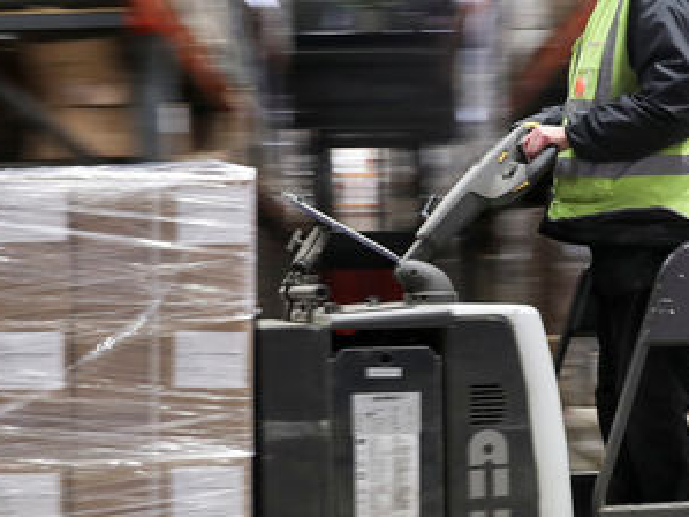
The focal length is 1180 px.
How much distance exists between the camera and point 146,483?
2.61 metres

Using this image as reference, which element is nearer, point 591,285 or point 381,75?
point 591,285

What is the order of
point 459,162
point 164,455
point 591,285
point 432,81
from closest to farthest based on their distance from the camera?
point 164,455 → point 591,285 → point 459,162 → point 432,81

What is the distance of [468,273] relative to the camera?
320 inches

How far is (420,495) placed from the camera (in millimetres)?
2723

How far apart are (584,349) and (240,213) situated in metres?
4.37

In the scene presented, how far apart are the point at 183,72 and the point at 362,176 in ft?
21.8

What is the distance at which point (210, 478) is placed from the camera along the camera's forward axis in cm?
263

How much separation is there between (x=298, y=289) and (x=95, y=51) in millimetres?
3367

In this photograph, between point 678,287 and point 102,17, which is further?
point 102,17

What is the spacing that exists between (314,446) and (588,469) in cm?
146

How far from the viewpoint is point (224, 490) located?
8.62 feet

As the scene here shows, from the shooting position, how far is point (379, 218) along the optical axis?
474 inches

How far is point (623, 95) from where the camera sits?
121 inches

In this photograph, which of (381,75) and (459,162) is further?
(381,75)

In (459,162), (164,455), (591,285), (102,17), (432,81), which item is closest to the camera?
(164,455)

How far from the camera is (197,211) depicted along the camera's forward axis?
2665 mm

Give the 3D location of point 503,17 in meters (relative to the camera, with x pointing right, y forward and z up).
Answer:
(1.01, 7.55, 1.51)

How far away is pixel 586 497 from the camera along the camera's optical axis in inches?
135

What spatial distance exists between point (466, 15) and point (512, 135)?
6949 millimetres

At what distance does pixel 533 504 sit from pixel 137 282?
41.9 inches

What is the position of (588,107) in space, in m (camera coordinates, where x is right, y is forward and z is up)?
(0.63, 3.06, 0.39)

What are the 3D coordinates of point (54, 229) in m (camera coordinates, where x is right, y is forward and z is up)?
(-0.64, 2.64, 0.06)
